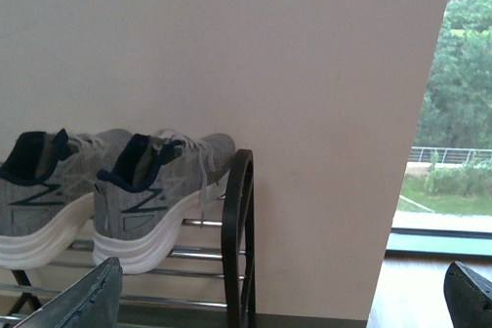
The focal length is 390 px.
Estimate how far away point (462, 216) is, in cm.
114.8
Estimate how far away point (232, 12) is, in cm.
49.5
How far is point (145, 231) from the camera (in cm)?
39.6
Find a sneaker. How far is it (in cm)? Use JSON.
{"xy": [161, 177], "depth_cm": 41.2}
